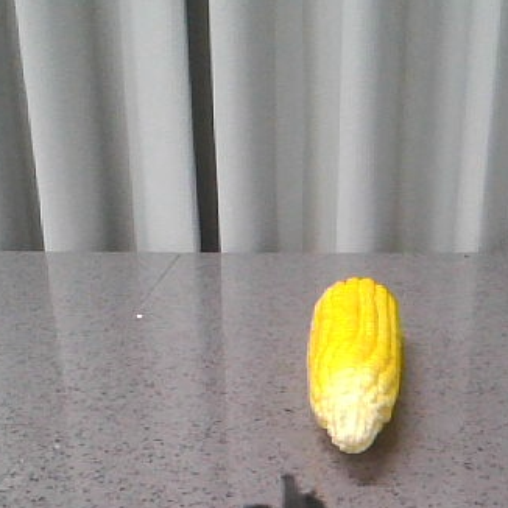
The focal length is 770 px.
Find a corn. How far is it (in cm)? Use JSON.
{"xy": [356, 340], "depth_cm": 37.5}
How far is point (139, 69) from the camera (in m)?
0.694
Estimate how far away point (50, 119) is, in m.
0.717
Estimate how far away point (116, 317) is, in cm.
55.4
